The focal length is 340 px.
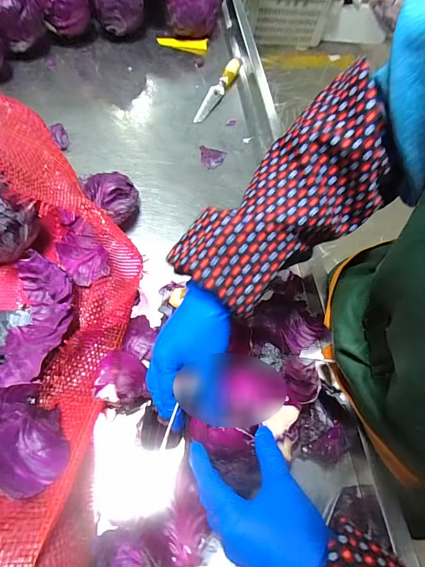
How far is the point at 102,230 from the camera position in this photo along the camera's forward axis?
0.39m

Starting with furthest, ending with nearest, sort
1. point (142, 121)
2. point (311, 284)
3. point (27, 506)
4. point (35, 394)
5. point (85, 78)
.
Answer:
point (85, 78) → point (142, 121) → point (311, 284) → point (35, 394) → point (27, 506)

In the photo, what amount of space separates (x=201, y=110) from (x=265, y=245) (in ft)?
1.72

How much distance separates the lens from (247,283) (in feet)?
0.90

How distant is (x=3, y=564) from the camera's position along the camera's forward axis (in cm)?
23.2

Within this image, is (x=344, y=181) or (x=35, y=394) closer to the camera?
(x=344, y=181)

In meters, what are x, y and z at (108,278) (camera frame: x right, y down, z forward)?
(-0.145, -0.006, 0.458)

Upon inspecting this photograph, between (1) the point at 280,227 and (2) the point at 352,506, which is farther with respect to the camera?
(2) the point at 352,506

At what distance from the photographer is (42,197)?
39.6cm

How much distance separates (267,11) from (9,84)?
88.71 inches

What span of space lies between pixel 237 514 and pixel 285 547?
3.6 cm

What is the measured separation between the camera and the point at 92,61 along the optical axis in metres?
0.76

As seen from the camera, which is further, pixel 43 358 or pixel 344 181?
pixel 43 358

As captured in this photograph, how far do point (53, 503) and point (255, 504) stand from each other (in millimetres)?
171

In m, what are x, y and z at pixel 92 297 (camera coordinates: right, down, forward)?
(-0.161, 0.020, 0.442)

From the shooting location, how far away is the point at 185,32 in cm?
80.2

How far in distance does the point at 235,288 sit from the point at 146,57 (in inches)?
28.95

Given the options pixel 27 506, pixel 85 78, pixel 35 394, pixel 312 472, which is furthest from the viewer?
pixel 85 78

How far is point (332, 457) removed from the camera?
376mm

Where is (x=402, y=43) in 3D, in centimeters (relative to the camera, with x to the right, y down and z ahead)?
(12.6, -16.0, 24.8)

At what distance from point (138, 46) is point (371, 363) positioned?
2.698 ft

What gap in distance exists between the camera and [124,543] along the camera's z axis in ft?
1.08

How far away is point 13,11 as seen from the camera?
2.142 feet
